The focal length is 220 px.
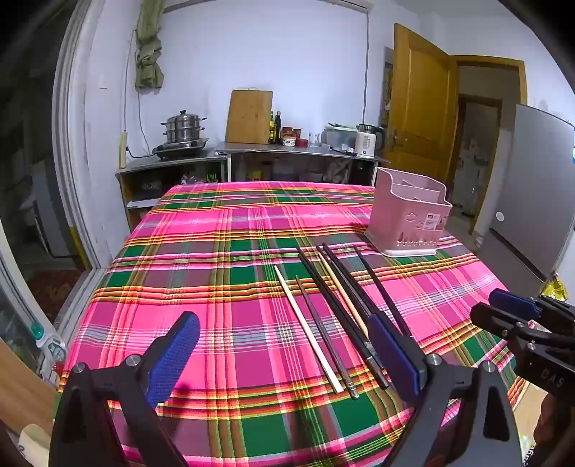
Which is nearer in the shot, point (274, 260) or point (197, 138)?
point (274, 260)

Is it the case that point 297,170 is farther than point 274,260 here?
Yes

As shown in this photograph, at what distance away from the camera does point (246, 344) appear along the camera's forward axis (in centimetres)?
21.3

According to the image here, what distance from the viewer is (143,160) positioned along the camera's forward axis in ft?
3.881

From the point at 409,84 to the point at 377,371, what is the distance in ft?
6.276

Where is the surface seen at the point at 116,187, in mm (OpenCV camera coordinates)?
(-1056, -403, 1050)

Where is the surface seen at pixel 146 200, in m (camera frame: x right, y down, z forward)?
(-0.928, -0.338, 1.245)

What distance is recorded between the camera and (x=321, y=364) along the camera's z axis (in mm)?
197

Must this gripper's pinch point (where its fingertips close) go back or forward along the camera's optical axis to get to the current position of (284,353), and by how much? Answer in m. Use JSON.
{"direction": "forward", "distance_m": 0.077}

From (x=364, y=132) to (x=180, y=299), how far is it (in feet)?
4.917

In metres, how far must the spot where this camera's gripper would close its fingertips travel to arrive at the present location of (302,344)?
0.109

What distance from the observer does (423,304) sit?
26.8 cm

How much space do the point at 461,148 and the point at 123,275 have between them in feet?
13.572

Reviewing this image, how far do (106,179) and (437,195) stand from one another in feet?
4.934

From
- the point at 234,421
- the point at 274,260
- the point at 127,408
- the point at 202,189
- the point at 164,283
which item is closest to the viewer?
the point at 127,408

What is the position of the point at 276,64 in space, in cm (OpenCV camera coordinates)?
(-6.5, -144.8, 125.4)

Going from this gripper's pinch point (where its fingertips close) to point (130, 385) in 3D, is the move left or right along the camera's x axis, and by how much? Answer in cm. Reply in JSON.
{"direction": "left", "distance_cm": 5.1}

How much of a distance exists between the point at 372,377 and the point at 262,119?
1695 millimetres

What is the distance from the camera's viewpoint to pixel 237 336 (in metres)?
0.220

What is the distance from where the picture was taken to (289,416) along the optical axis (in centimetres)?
15.1

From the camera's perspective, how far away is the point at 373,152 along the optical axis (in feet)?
4.418

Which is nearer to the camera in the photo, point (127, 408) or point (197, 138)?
point (127, 408)

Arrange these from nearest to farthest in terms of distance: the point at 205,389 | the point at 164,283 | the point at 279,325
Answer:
the point at 205,389 → the point at 279,325 → the point at 164,283

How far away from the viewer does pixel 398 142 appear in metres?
1.398

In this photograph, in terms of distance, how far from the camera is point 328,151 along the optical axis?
1433mm

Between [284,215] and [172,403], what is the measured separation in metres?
0.405

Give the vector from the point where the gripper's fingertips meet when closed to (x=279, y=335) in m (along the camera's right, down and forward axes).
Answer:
(-0.006, 0.056, 0.096)
